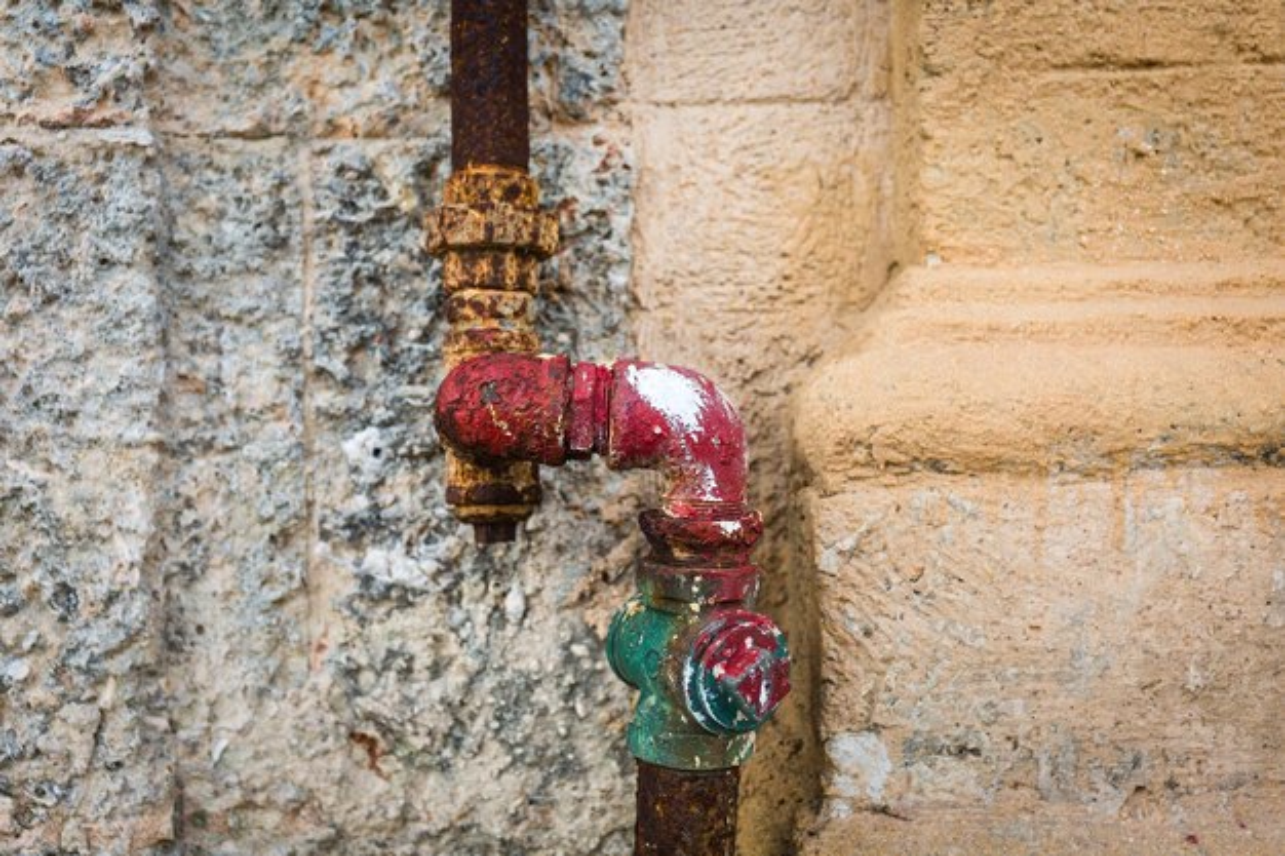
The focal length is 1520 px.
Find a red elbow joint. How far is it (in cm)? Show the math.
Location: (600, 423)
Endpoints: (440, 391), (744, 452)
Span in the image = √((744 − 440)² + (452 − 391)²) = 310 px
Real span ≈ 12.8 cm
Depth = focal length × real span ÷ span in the image = 1520 × 12.8 ÷ 310 = 62.8 cm
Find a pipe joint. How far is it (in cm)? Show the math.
Location: (696, 678)
Endpoints: (643, 592), (748, 758)
Span in the image = √((748 − 643)² + (758 − 592)²) = 196 px
Real span ≈ 8.0 cm
Depth = focal length × real span ÷ span in the image = 1520 × 8.0 ÷ 196 = 62.0 cm
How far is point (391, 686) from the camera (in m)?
0.735
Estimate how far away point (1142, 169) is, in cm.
70.1
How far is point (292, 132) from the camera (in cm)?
72.3
